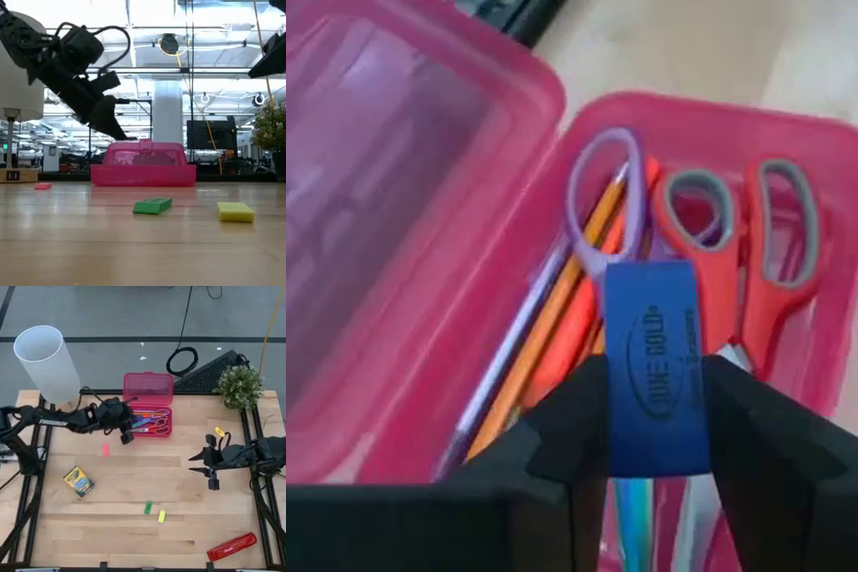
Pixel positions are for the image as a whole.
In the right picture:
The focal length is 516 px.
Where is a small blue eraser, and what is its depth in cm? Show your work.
Pixel: (655, 358)
Edges: (650, 262), (658, 476)
Span in pixels = √((658 − 650)² + (476 − 262)²) = 214 px
Physical span ≈ 4.6 cm
Depth = focal length × physical span / span in pixels = 516 × 4.6 / 214 = 11.1 cm
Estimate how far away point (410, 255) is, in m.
0.258
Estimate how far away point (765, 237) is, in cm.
21.5
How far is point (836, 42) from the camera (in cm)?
29.5
